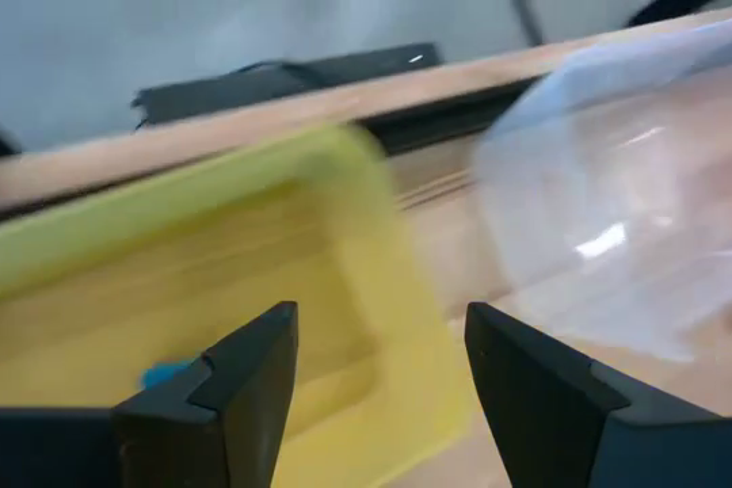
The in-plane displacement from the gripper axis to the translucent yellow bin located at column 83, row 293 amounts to 5.0 in left and 1.1 in down.
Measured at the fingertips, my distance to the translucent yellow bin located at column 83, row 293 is 5.9 in.
